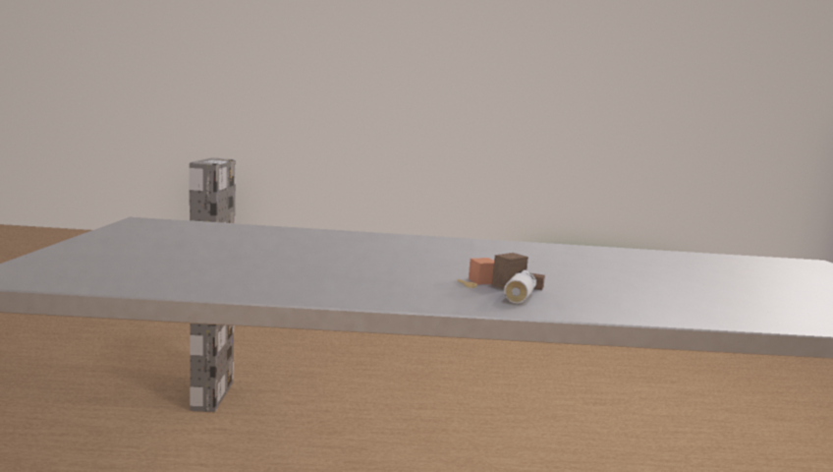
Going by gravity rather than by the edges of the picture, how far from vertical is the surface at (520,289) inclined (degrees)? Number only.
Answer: 4
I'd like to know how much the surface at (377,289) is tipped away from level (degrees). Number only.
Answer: 0
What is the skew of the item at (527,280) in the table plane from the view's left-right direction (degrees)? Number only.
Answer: 69
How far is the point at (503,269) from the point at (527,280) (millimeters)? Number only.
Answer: 63
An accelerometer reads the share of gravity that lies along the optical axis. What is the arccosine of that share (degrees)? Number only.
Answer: 79
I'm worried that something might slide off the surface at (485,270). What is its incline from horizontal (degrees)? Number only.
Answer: 90
